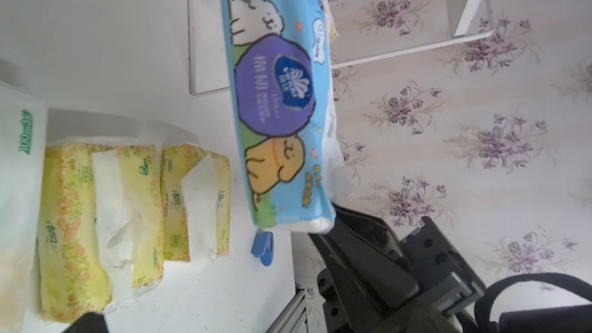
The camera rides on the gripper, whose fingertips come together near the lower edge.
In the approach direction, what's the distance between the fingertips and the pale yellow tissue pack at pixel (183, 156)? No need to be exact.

26 cm

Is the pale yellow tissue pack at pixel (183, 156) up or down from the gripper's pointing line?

down

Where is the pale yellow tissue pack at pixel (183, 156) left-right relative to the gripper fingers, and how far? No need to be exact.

9 cm left

